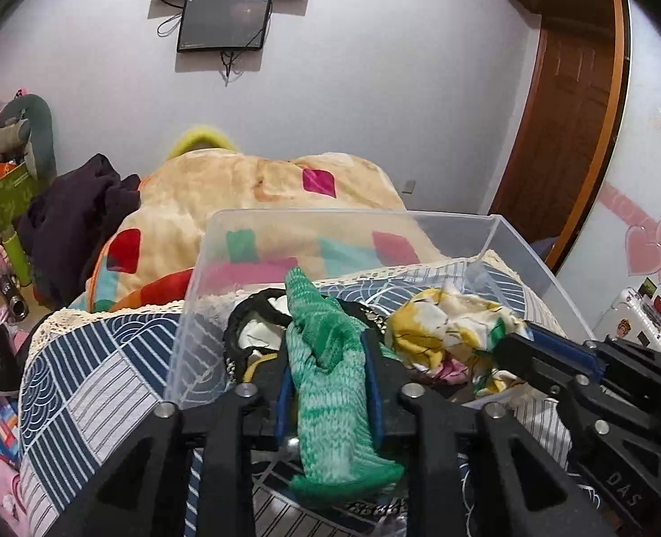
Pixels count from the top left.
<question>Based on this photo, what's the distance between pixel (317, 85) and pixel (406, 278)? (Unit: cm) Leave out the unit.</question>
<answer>130.0</answer>
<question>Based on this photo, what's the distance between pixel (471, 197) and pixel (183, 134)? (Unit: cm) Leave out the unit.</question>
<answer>209.2</answer>
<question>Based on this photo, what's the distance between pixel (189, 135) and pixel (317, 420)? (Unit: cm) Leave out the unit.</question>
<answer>142.9</answer>
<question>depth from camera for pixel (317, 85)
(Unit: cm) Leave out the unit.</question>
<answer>116.3</answer>
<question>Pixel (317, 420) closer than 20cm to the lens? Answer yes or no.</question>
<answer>Yes</answer>
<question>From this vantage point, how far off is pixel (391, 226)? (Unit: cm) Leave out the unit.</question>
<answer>22.4</answer>
